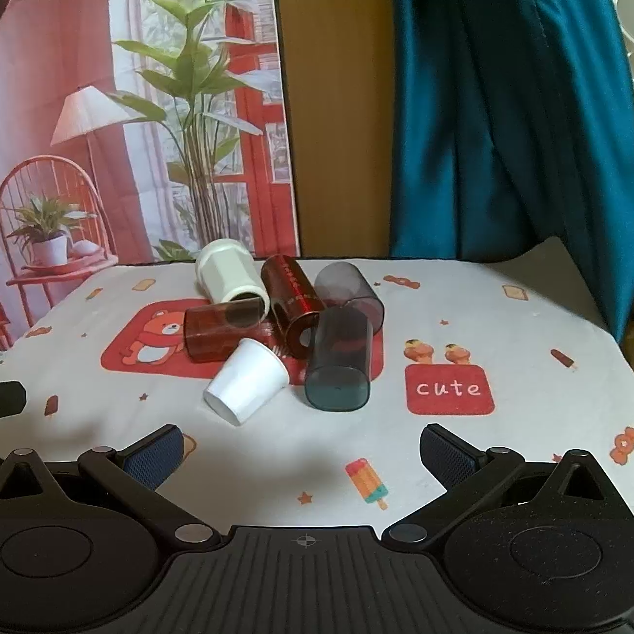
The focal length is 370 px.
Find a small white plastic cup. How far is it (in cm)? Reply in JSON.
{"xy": [252, 375], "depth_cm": 33.3}
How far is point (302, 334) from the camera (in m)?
0.406
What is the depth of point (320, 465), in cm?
30.5
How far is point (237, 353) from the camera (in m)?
0.348
